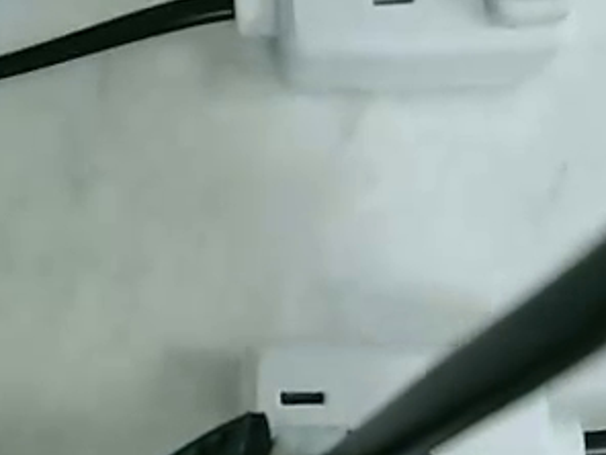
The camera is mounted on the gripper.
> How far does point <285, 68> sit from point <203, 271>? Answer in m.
0.04
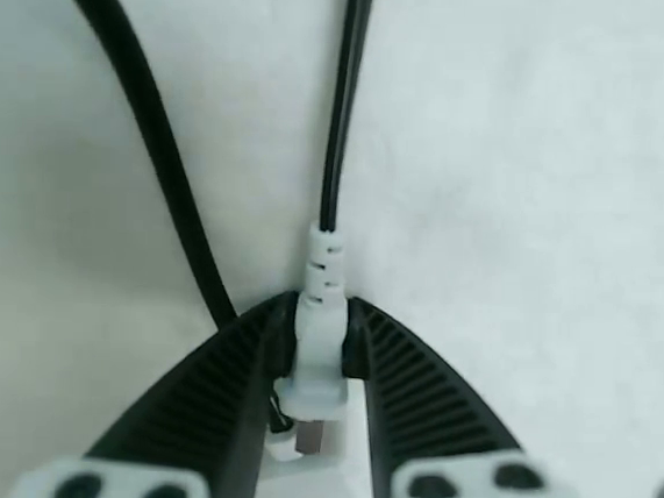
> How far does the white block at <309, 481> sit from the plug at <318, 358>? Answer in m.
0.07
